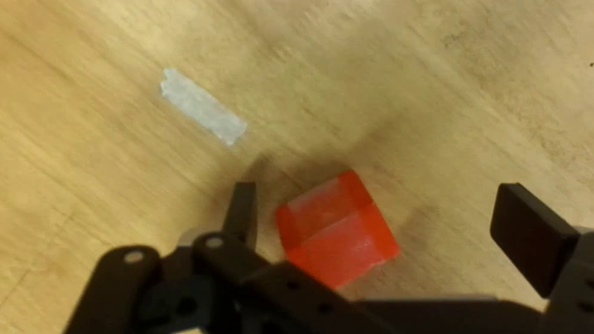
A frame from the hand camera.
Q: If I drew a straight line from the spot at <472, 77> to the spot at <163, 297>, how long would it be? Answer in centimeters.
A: Around 15 cm, point to point.
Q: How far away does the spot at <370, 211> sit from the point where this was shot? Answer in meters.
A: Roughly 0.16 m from the viewpoint.
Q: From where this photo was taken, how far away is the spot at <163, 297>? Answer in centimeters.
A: Roughly 11 cm.
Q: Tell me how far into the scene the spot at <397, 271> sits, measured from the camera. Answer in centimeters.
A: 21 cm, roughly.
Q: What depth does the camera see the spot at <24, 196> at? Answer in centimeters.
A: The depth is 20 cm.
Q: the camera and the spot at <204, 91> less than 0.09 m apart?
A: No.
